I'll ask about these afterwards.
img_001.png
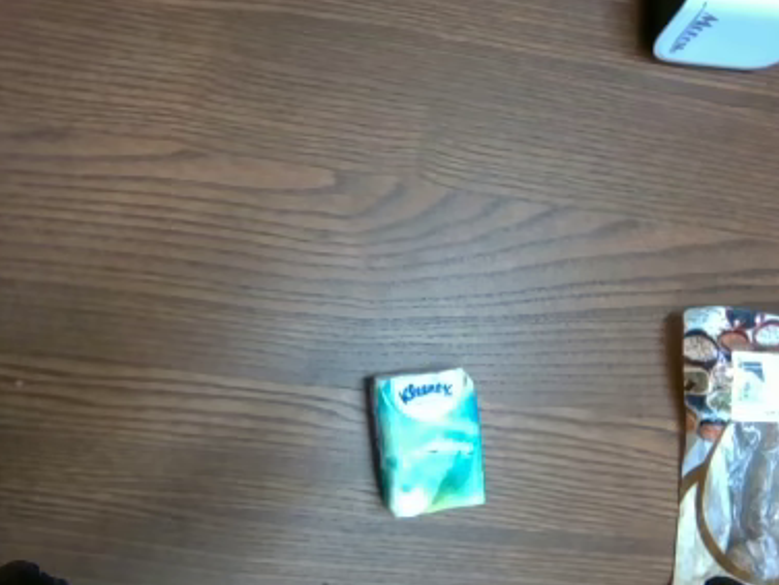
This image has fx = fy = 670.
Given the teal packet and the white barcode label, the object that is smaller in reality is the white barcode label.
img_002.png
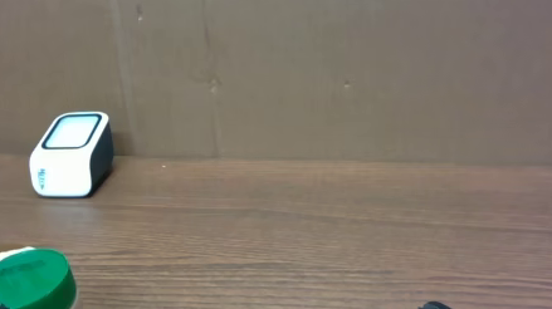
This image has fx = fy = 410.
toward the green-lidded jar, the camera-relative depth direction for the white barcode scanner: closer
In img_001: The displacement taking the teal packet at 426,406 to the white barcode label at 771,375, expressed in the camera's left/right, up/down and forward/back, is 8.6 inches right, 0.6 inches up and 2.1 inches forward.
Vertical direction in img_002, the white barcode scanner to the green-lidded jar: down.
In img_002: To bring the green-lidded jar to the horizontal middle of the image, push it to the right.
